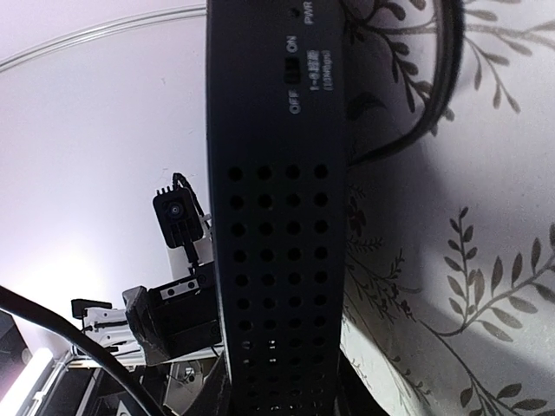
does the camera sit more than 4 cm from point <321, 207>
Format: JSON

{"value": true}

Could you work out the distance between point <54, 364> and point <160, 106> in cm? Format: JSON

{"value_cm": 91.7}

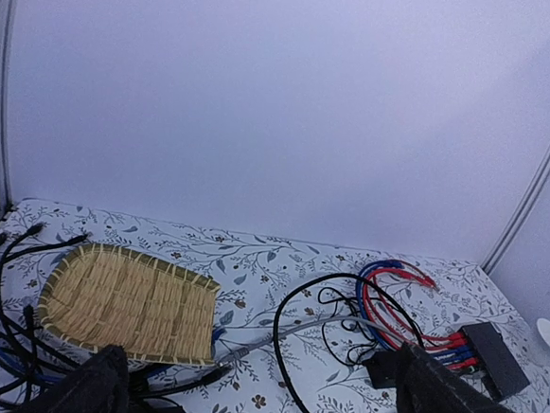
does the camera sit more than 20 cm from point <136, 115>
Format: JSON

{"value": true}

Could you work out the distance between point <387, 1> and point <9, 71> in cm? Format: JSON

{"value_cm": 60.2}

